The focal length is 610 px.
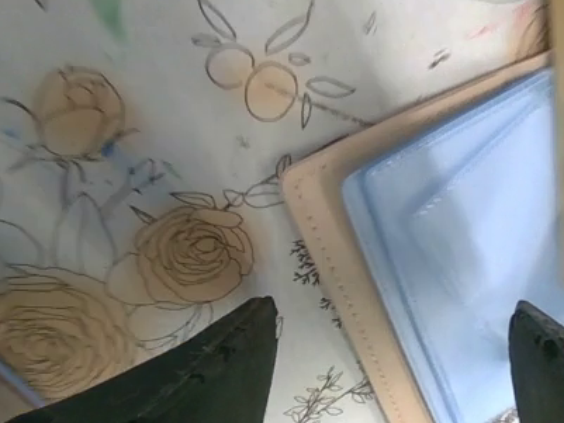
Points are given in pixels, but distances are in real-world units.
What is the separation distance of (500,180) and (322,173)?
0.147ft

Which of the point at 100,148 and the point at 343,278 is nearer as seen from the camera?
the point at 100,148

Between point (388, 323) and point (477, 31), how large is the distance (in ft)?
0.262

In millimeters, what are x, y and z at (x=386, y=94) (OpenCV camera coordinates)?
(24, -27, 139)

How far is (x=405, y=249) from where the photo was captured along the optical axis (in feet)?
0.501

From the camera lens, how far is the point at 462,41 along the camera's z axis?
0.136 metres

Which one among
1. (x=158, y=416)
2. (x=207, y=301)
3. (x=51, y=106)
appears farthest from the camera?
(x=207, y=301)

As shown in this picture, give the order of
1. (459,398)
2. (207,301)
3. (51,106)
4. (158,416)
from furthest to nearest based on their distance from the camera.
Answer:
1. (459,398)
2. (207,301)
3. (51,106)
4. (158,416)

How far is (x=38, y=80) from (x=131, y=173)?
2.5 cm

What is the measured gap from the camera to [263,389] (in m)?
0.140

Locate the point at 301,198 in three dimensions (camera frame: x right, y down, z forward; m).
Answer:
(0.005, -0.003, 0.146)

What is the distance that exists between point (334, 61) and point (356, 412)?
102mm

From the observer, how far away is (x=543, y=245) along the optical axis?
0.153 meters

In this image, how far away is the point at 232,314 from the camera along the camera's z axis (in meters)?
0.133

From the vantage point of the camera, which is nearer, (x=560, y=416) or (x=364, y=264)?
(x=560, y=416)

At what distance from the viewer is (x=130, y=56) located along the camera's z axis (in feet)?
0.424

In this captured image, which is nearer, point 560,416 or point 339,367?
point 560,416

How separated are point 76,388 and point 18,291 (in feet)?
0.097

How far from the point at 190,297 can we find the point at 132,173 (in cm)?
3.4

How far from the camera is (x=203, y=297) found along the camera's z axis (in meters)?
0.153

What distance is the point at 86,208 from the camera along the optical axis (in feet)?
0.462

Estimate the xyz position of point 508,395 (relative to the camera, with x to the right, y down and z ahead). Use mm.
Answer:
(70, 58, 177)

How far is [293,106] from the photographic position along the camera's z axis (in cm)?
13.7
